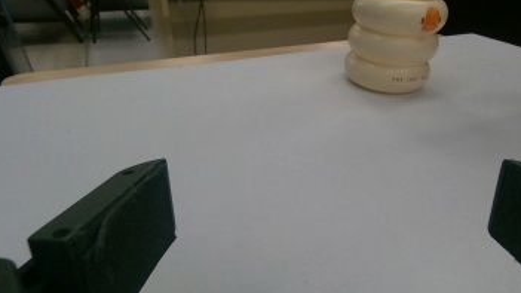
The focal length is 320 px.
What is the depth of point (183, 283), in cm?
16.0
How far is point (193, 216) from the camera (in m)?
0.197
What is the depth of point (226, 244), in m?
0.182
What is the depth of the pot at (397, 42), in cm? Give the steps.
Physical size ≈ 9.6 cm
Edges: (349, 35), (436, 47)
Apparent size = √((436 - 349)² + (47 - 35)²) = 88 px
Depth = focal length × physical size / apparent size = 320 × 9.6 / 88 = 34.9 cm
